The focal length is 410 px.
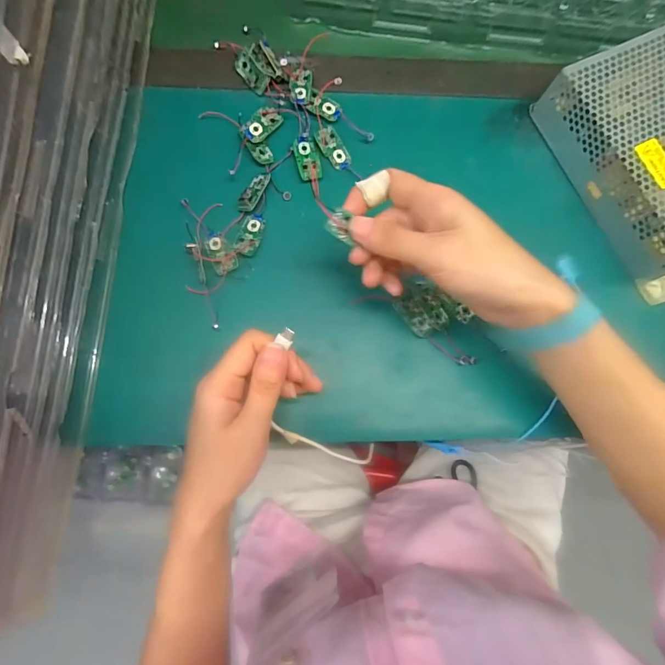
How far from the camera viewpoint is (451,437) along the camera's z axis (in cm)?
32.1

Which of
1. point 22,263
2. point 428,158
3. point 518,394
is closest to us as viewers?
point 22,263

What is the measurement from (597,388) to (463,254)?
0.127m

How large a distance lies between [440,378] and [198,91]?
0.322 meters

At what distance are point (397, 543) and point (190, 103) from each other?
1.456ft

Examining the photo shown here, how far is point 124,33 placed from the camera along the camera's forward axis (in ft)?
1.090

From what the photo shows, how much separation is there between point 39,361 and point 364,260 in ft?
0.714

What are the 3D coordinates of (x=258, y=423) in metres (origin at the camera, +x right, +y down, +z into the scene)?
(-0.045, 0.056, 0.251)

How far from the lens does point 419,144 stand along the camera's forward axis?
360 mm

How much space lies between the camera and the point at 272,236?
1.094 ft

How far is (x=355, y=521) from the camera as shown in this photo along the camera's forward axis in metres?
0.462

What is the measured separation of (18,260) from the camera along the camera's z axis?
0.238 meters

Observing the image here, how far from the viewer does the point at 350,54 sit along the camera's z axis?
1.233 feet

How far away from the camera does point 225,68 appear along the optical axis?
0.362 meters

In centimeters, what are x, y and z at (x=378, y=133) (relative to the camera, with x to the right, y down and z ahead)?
(4.0, -17.4, 35.6)

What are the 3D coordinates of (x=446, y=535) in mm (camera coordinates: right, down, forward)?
(111, 197, 396)

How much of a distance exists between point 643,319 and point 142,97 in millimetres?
469

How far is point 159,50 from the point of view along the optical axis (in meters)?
0.359

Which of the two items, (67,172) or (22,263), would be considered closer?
(22,263)

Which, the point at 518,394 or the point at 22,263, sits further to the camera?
the point at 518,394

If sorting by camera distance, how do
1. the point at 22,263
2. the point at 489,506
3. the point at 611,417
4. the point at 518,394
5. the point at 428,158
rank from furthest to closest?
the point at 489,506
the point at 428,158
the point at 518,394
the point at 611,417
the point at 22,263

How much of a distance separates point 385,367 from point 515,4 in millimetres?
363

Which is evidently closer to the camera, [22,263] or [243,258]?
[22,263]
